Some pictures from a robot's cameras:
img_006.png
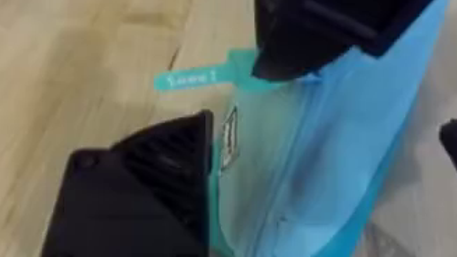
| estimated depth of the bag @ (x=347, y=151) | 0.24 metres |
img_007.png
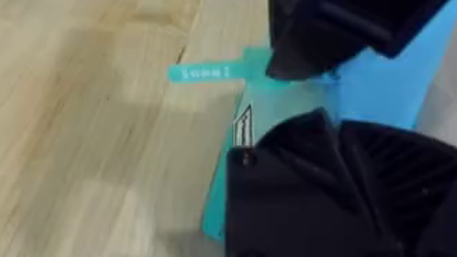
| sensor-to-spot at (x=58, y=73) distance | 0.33 metres |
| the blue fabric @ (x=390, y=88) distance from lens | 0.26 metres |
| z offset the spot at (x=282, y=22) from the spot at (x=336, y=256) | 0.05 metres |
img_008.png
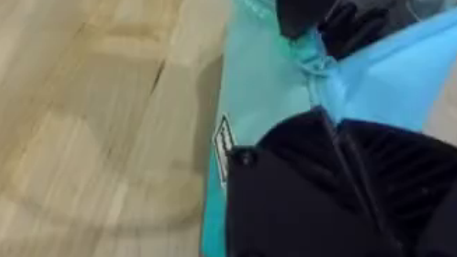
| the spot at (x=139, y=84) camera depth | 0.34 metres |
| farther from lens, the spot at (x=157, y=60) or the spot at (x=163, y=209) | the spot at (x=157, y=60) |
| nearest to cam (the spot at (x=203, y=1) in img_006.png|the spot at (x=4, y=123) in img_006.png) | the spot at (x=4, y=123) in img_006.png |
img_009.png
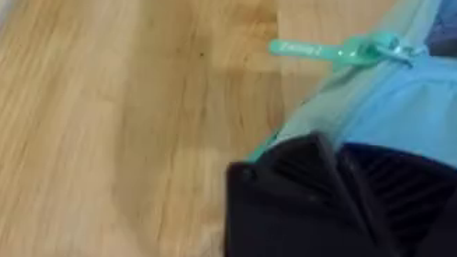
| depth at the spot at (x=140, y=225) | 0.25 metres |
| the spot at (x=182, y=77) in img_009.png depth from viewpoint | 0.31 metres |
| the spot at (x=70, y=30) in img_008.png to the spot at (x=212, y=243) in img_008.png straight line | 0.20 metres |
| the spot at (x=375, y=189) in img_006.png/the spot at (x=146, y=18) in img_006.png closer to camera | the spot at (x=375, y=189) in img_006.png |
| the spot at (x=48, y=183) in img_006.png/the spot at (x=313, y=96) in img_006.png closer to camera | the spot at (x=313, y=96) in img_006.png |
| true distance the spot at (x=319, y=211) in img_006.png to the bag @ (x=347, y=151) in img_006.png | 0.03 metres |
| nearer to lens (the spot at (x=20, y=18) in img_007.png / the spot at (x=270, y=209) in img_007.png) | the spot at (x=270, y=209) in img_007.png |
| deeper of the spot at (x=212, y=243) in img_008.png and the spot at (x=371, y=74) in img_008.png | the spot at (x=212, y=243) in img_008.png |
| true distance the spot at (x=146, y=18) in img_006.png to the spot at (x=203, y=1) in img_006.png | 0.05 metres |
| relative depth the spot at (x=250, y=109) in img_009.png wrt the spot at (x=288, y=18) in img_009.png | -0.05 metres |
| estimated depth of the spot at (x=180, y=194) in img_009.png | 0.26 metres |
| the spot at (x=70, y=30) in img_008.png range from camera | 0.37 metres |
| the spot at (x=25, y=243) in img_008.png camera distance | 0.25 metres |
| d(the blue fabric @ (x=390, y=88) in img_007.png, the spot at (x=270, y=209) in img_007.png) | 0.15 metres |
